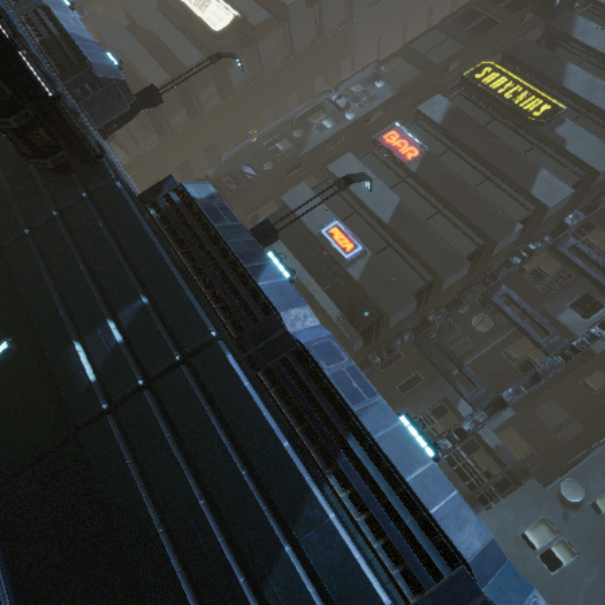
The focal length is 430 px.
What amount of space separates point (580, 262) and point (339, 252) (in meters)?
10.8

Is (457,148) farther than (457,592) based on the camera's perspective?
Yes

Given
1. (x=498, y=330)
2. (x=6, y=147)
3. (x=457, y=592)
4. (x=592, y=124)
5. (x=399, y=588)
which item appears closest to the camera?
(x=457, y=592)

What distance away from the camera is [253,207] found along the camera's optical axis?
27094 millimetres

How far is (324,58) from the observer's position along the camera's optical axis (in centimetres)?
3955

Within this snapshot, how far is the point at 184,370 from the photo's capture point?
900 cm

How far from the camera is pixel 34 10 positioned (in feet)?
57.4

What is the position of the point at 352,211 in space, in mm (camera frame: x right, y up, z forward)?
(2512, 4554, 22603)

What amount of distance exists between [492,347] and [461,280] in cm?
390

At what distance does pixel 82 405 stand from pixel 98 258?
12.4 feet

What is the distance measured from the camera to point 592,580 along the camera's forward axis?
651 inches

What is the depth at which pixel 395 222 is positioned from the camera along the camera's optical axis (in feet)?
70.6

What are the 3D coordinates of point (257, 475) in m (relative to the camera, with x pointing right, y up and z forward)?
(-0.86, -3.27, 7.85)

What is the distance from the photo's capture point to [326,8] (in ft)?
119

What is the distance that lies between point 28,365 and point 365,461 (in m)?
8.06

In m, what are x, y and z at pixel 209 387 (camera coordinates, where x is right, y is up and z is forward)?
(-1.95, -1.79, 8.72)

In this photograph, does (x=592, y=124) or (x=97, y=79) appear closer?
(x=97, y=79)

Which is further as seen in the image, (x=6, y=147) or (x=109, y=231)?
(x=6, y=147)

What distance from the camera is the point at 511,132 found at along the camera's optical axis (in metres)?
23.5

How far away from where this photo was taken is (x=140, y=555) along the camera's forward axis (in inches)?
292

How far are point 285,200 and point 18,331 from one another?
1544 centimetres

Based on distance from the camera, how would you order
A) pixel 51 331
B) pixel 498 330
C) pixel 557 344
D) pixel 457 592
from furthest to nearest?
pixel 498 330 > pixel 557 344 > pixel 51 331 > pixel 457 592

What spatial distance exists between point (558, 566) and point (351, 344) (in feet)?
38.8
